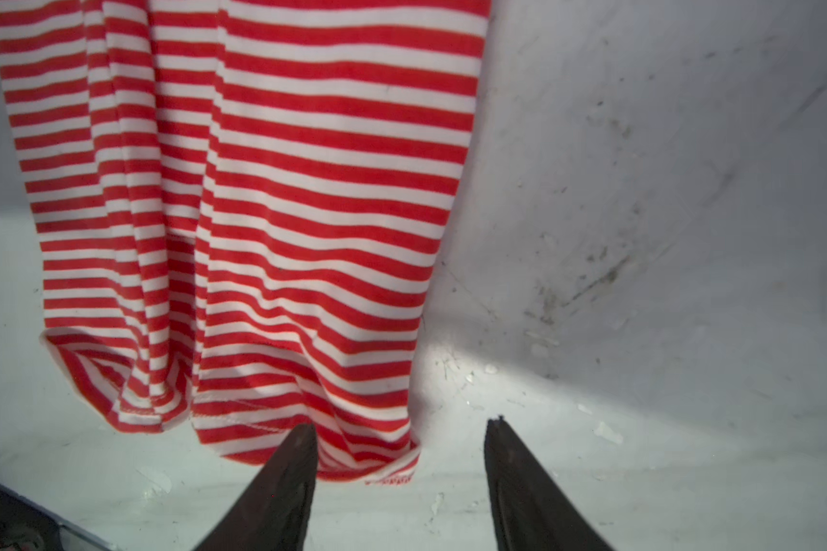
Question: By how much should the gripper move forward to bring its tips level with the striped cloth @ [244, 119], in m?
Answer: Roughly 0.054 metres.

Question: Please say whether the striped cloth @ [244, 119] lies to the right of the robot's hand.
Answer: Nope.

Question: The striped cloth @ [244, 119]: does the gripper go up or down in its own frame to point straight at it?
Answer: Up.

